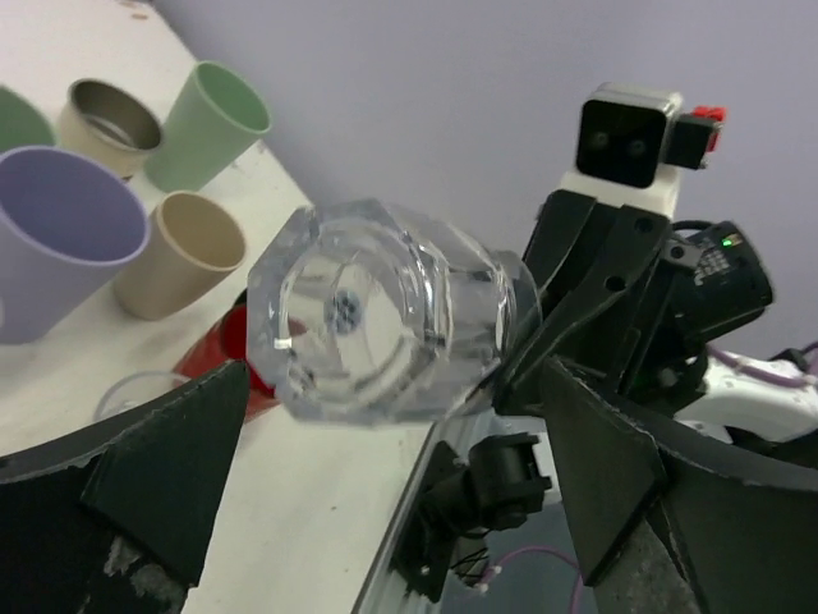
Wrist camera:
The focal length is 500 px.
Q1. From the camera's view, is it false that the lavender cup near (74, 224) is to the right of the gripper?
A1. yes

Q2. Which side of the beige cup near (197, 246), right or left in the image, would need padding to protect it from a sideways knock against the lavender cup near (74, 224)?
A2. left

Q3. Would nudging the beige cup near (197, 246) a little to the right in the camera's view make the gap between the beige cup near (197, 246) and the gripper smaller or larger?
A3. smaller

